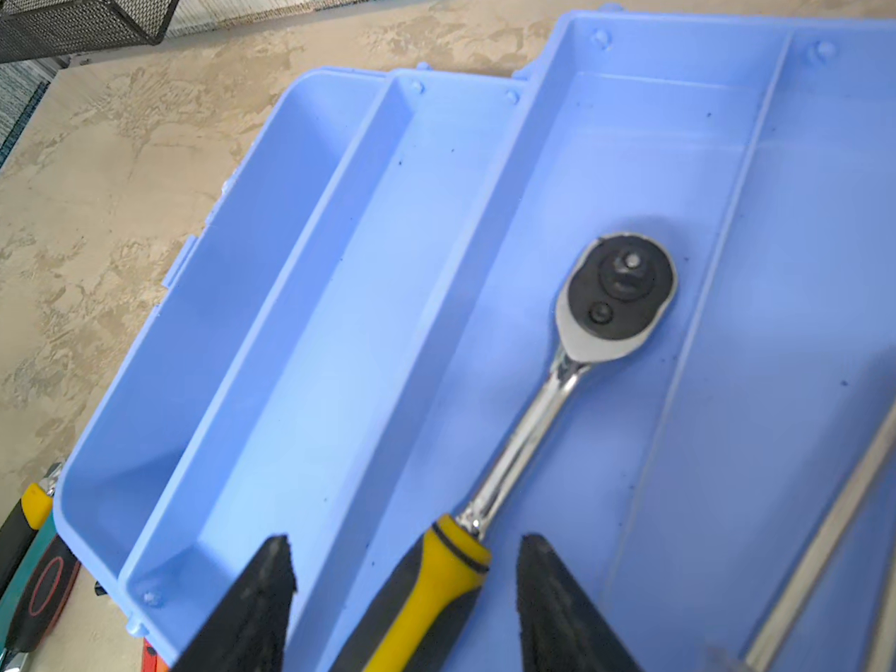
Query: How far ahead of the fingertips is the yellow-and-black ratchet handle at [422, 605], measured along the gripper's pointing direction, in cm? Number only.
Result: 0.6
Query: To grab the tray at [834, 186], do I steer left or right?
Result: right
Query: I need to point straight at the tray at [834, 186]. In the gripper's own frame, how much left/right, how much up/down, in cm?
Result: right 11.4 / up 5.5
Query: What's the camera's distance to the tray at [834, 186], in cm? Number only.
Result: 12.5
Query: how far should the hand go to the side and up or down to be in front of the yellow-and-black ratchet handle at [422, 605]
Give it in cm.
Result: right 0.5 / down 2.1
